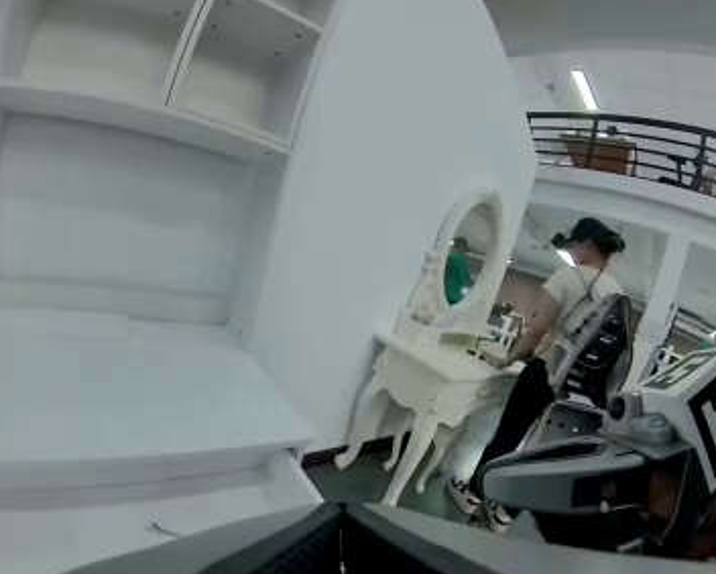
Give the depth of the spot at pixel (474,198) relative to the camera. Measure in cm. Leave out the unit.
155

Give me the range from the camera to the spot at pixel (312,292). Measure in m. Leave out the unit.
1.14

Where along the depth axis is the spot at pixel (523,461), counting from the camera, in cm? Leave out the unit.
18

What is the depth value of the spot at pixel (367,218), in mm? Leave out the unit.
1218

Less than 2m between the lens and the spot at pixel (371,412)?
yes

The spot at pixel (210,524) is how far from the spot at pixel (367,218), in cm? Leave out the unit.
110

